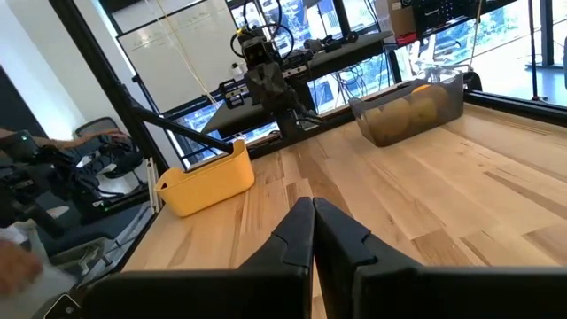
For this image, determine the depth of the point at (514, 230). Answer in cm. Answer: 28.3 centimetres
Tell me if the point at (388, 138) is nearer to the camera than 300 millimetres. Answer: no
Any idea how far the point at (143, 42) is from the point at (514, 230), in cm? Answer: 352.0 centimetres
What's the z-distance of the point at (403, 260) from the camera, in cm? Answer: 6.2 centimetres
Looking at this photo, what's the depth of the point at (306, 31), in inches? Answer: 127.0 inches
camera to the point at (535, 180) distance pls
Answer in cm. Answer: 33.2 centimetres
